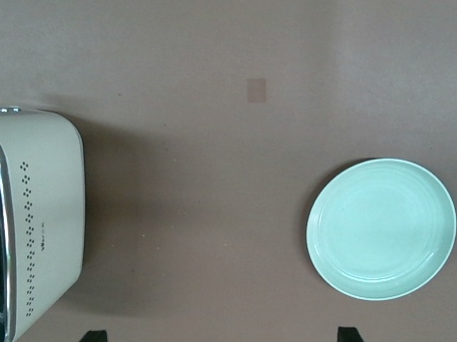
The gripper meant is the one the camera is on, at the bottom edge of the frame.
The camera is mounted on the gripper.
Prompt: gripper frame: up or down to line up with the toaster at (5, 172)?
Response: The gripper should go up.

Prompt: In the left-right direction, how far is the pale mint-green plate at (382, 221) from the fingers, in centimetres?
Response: 19.1 centimetres to the right, roughly.

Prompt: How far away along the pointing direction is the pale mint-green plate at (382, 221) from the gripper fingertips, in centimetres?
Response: It's 36.4 centimetres.

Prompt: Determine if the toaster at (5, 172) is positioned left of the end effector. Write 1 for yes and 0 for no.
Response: 1

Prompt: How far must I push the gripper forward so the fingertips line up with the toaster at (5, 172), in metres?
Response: 0.187 metres forward.

